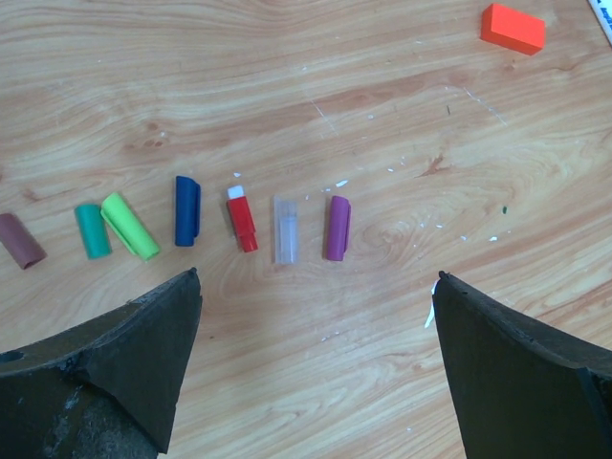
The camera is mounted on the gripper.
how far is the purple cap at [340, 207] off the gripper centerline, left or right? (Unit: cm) 1.3 cm right
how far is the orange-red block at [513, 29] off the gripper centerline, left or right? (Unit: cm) 15.0 cm right
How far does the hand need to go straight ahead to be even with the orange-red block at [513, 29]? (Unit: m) 0.247 m
